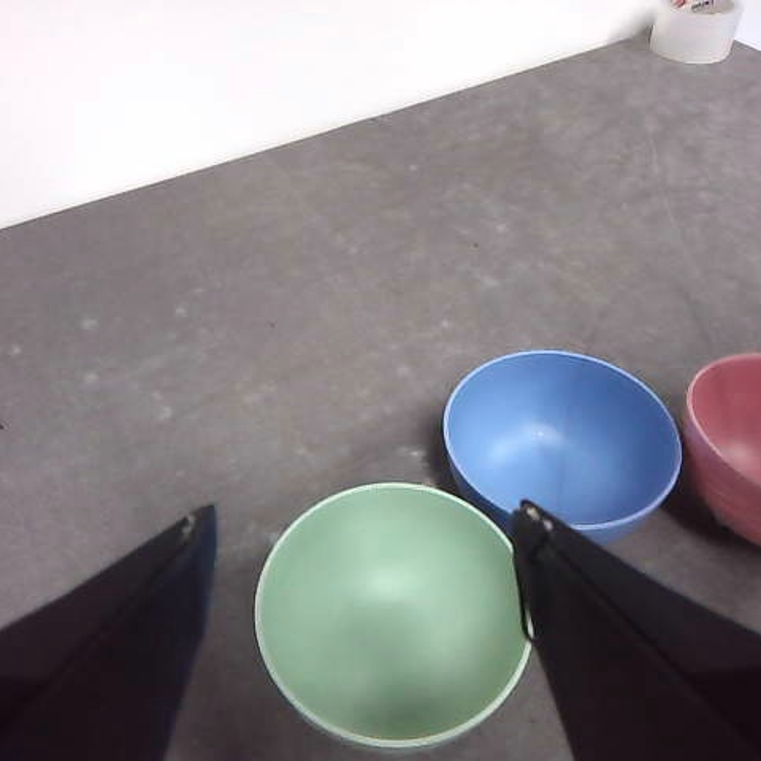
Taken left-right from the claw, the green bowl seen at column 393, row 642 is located 0.7 in to the right.
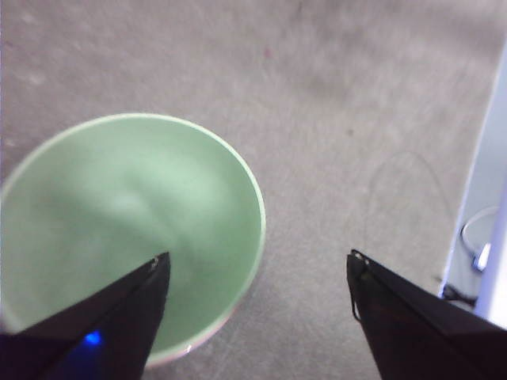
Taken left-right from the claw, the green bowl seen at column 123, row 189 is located 4.2 in to the left.
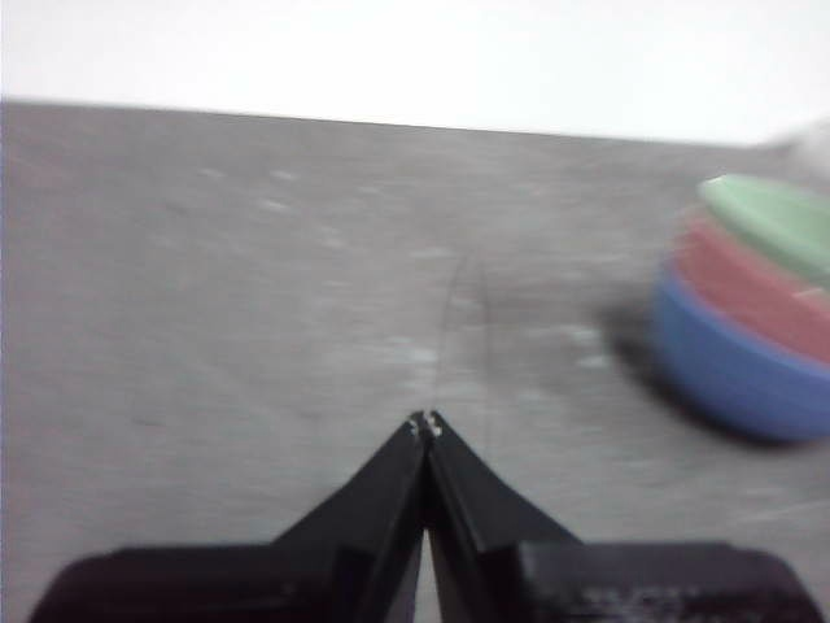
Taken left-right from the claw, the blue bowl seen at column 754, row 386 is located 6.5 in to the right.
